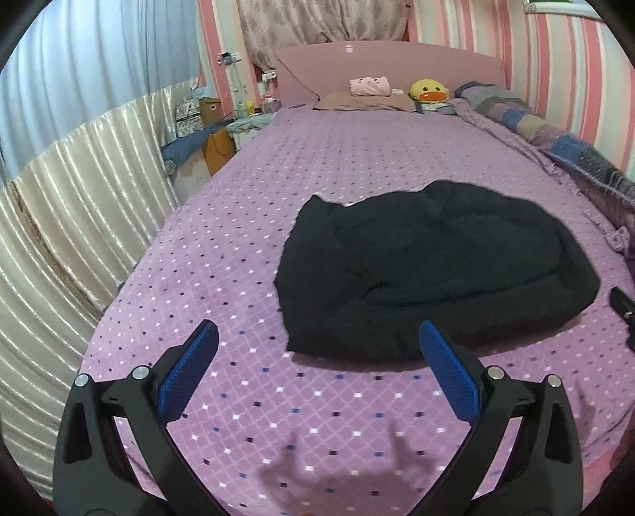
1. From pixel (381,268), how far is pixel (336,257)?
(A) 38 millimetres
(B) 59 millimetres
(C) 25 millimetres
B
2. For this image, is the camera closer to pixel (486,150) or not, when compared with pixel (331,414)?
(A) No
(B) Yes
A
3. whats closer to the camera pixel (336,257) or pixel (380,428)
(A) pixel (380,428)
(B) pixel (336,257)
A
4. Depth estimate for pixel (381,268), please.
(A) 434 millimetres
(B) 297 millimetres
B
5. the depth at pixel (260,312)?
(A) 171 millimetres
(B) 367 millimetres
B
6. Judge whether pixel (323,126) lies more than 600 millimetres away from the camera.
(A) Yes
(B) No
A
